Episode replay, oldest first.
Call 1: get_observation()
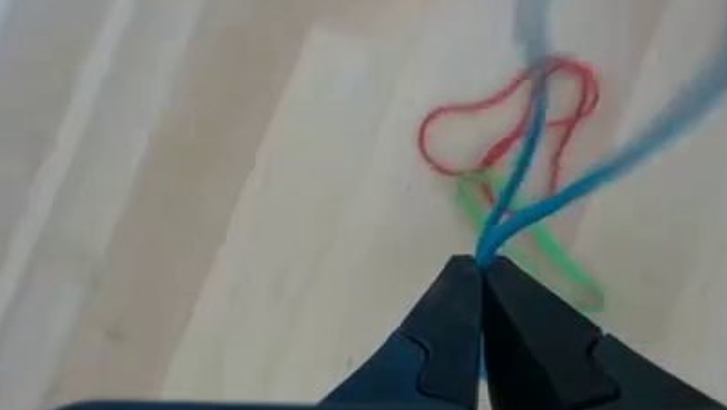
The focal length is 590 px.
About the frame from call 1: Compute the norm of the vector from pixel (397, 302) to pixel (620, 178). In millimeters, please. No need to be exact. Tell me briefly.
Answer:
Best guess: 107 mm.
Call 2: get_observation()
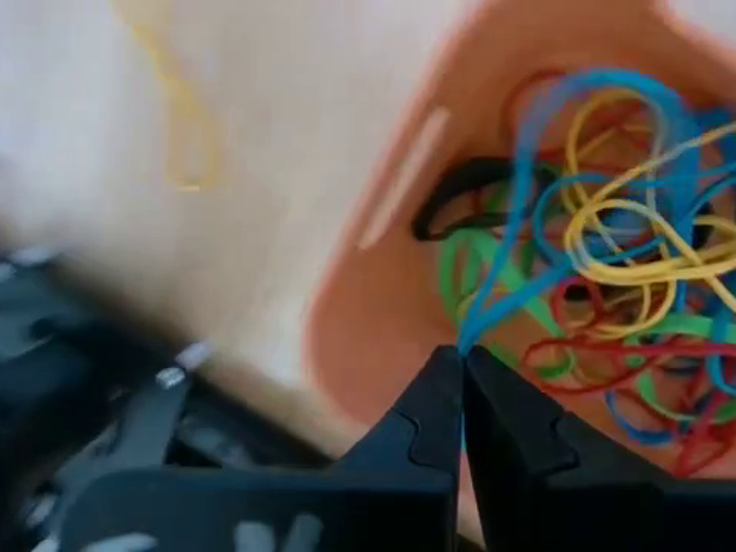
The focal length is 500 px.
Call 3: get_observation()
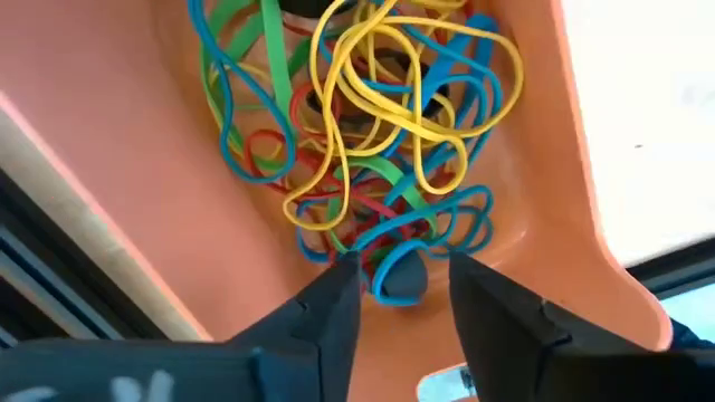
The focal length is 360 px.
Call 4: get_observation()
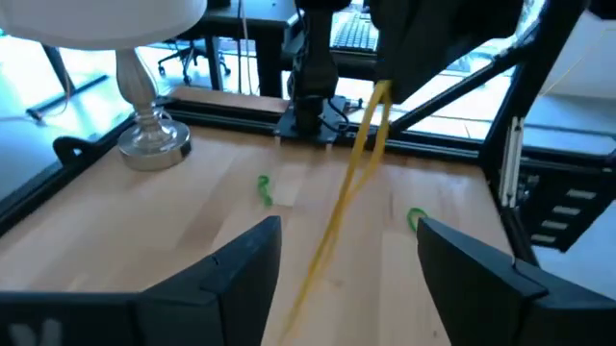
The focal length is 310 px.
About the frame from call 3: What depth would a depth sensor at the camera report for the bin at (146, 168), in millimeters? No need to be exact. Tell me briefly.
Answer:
Roughly 114 mm.
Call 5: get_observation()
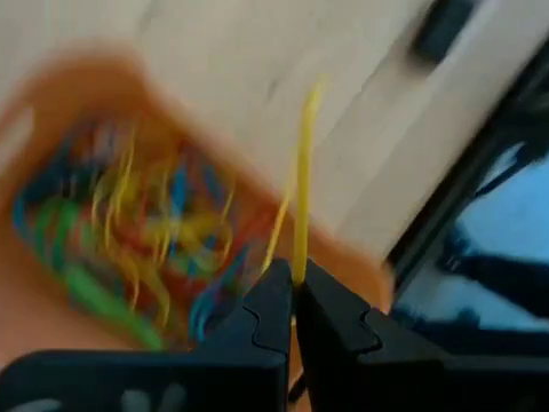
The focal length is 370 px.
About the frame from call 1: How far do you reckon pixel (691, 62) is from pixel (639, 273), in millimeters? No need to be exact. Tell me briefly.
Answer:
Around 90 mm, point to point.
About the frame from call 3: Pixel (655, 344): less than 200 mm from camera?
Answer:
Yes
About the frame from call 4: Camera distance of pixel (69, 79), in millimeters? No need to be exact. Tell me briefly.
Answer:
Roughly 2701 mm from the viewpoint.
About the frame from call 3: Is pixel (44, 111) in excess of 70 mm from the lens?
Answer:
Yes
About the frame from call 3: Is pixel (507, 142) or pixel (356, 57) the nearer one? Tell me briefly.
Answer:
Pixel (356, 57) is closer.
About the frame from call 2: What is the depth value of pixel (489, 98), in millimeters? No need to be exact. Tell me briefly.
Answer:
I'd estimate 177 mm.
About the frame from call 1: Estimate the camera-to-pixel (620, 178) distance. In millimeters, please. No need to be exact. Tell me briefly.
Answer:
Looks like 237 mm.
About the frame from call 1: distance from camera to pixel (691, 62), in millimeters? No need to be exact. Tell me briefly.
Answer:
Somewhere near 232 mm.
